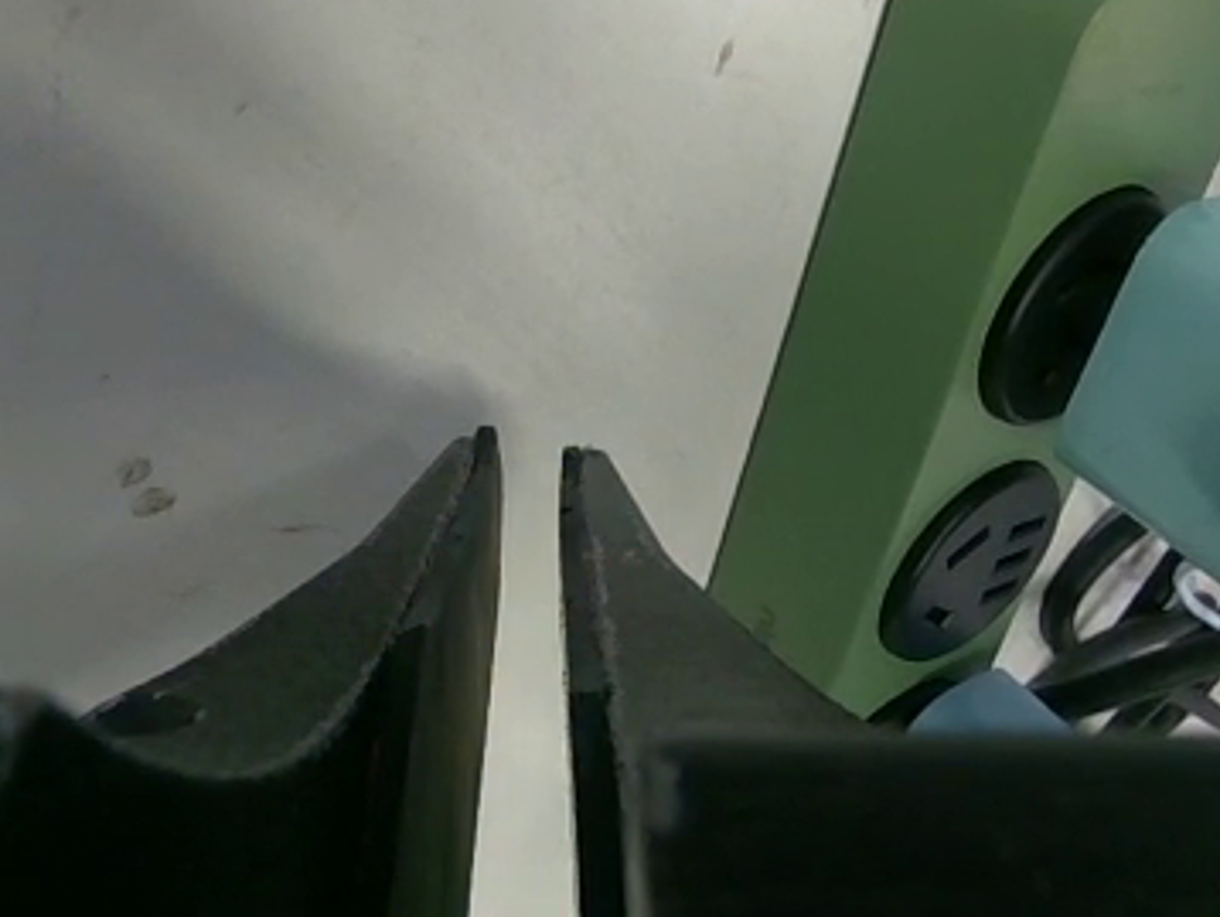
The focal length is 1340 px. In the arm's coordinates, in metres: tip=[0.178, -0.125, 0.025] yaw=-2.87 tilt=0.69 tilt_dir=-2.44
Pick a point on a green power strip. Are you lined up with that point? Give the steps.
Green power strip: pixel (1068, 56)
Spot straight below the gripper: (436, 381)
Gap right in the picture ≈ 0.070 m
Gap up in the picture ≈ 0.035 m
Picture right, in the arm's axes = (cos(yaw), sin(yaw)) = (cos(-2.87), sin(-2.87)) = (-0.963, -0.268)
Picture up, in the arm's axes = (-sin(yaw), cos(yaw)) = (0.268, -0.963)
Move = gap right × picture right + gap up × picture up = 0.070 × (-0.963, -0.268) + 0.035 × (0.268, -0.963) = (-0.058, -0.052) m
New position = tip + move = (0.178, -0.125) + (-0.058, -0.052) = (0.120, -0.177) m
Distance to move = √((-0.058)² + (-0.052)²) = 0.078 m
Lined up (within 0.02 m)? 0.078 ≥ 0.02, so no
